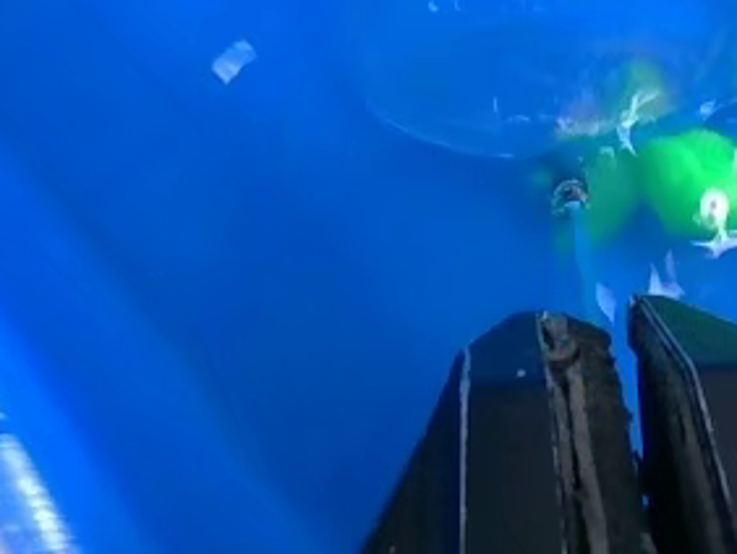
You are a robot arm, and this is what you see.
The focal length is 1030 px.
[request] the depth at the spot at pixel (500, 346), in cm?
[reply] Roughly 8.1 cm from the viewpoint.
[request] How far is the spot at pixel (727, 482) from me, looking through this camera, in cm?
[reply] Maybe 6.3 cm.
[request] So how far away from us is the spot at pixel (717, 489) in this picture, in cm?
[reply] About 6.3 cm.
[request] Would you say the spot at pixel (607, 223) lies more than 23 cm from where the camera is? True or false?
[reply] false
